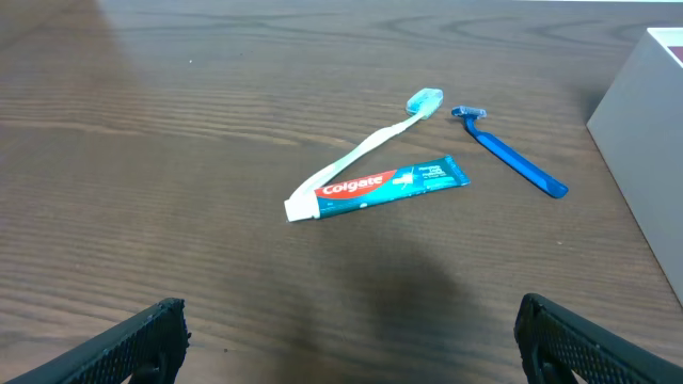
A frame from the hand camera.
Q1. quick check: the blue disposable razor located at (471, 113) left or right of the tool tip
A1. Right, that's it.

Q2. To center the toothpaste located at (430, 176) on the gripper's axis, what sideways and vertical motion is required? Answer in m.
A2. The gripper should go 0.069 m to the right and 0.038 m down.

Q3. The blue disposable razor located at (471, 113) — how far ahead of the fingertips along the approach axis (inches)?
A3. About 10.0 in, forward only.

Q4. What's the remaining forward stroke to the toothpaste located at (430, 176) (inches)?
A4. 7.2 in.

